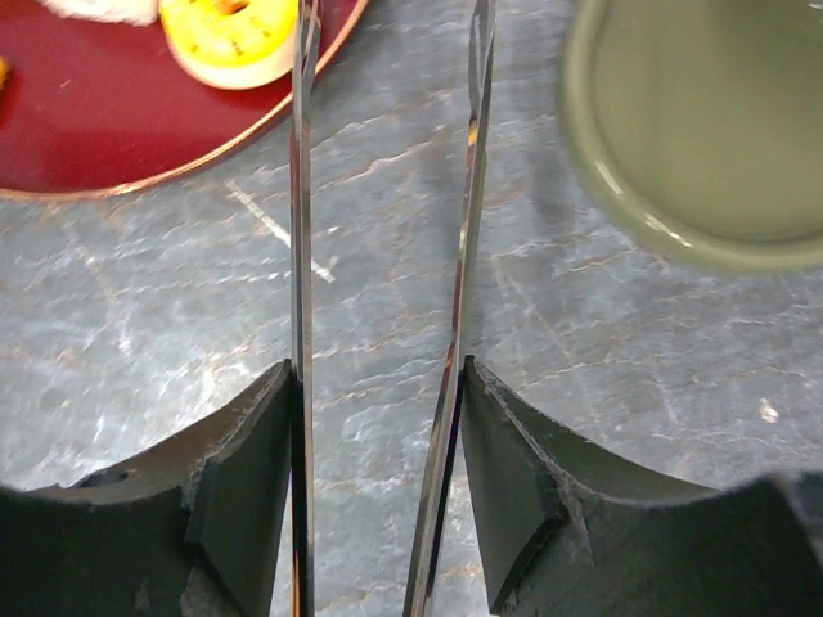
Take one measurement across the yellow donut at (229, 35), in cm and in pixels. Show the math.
Real size ≈ 5.5 cm
Edge pixels: (169, 44), (293, 44)
Apparent size = 293 - 169 = 124 px
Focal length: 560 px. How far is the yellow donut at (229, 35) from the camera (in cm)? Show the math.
Depth = focal length · real size / apparent size = 560 · 5.5 / 124 = 24.8 cm
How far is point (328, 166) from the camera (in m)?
0.261
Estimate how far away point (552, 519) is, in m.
0.067
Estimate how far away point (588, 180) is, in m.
0.247
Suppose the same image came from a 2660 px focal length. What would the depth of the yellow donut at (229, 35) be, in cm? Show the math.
Depth = focal length · real size / apparent size = 2660 · 5.5 / 124 = 118.0 cm
